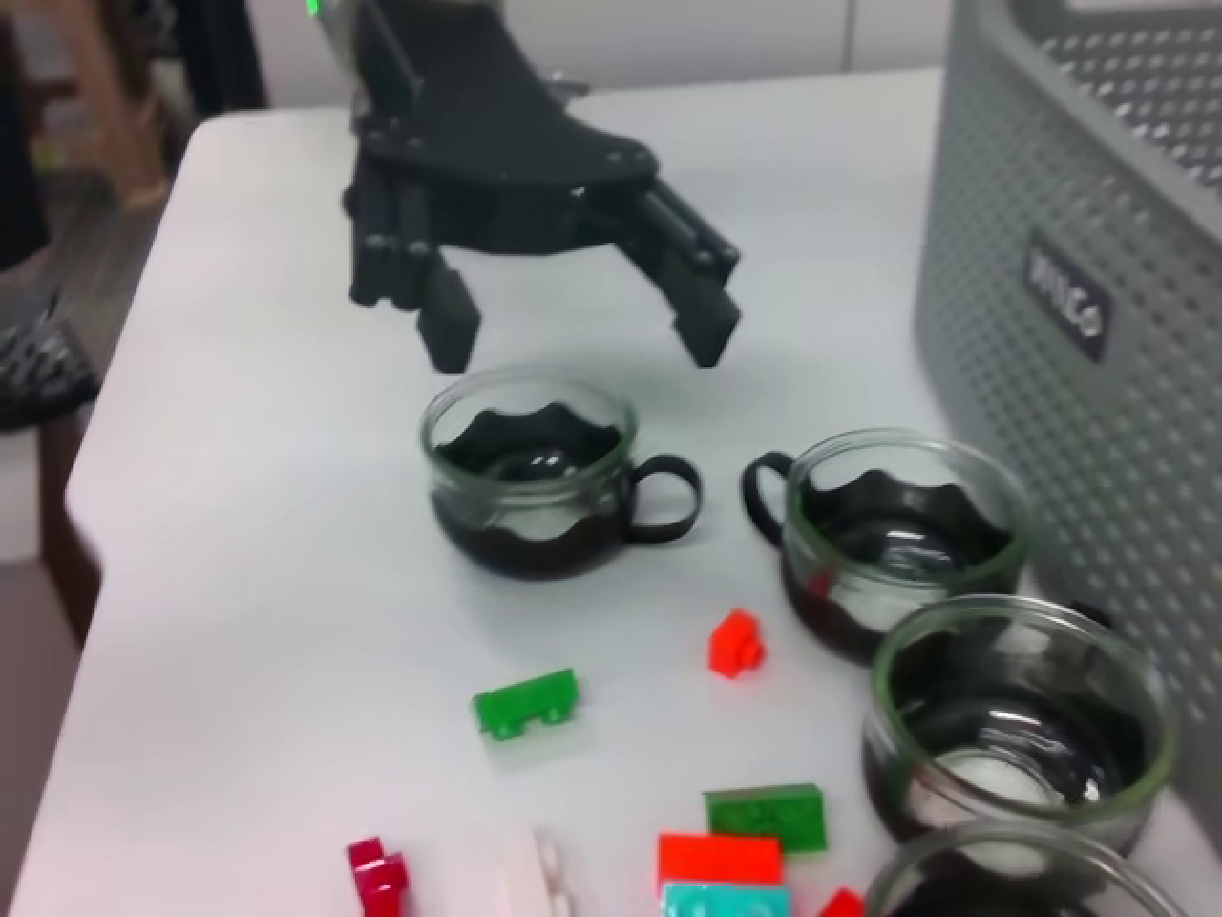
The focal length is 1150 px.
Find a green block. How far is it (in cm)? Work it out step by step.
Location: (787, 812)
Edges: (709, 826), (823, 816)
Size in pixels = sqrt((823 - 709)**2 + (826 - 816)**2) = 114 px
Actual size ~ 3.1 cm
Depth = focal length * actual size / size in pixels = 1150 * 3.1 / 114 = 31.3 cm
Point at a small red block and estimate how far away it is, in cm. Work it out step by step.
Location: (736, 648)
Edges: (715, 669), (757, 627)
Size in pixels = sqrt((757 - 715)**2 + (669 - 627)**2) = 59 px
Actual size ~ 1.9 cm
Depth = focal length * actual size / size in pixels = 1150 * 1.9 / 59 = 37.0 cm
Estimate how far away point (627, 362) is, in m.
0.514
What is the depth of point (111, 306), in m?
1.963
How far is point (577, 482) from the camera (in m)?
0.378
